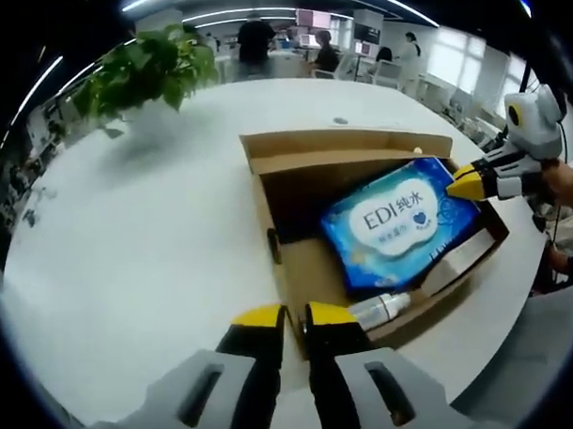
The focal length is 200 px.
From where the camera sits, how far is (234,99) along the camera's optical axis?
595 millimetres

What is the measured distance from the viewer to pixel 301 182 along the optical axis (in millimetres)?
196

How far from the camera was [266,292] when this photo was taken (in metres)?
0.195

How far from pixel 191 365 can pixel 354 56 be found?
4125mm

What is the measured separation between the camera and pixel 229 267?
0.698ft

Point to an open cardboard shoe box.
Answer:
[270,194]

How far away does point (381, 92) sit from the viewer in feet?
2.589

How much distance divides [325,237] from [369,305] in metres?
0.103

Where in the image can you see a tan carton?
(457, 260)

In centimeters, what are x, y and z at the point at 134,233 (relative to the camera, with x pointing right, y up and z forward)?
(-23.2, -2.8, 23.7)

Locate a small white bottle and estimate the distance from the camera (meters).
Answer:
[382, 310], 0.150 meters

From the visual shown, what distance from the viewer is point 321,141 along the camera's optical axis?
32.8 cm

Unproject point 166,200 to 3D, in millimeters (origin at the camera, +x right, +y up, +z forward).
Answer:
(-195, 23, 280)

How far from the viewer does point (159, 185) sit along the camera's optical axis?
0.304 metres

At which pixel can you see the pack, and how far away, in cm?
(401, 218), 17.8 cm

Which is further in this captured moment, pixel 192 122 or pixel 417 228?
pixel 192 122

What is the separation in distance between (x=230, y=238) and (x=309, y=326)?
18.0 cm

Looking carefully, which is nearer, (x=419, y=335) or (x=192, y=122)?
(x=419, y=335)

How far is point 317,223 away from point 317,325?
0.556 ft

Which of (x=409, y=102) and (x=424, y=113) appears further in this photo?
(x=409, y=102)

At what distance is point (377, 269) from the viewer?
0.168 meters
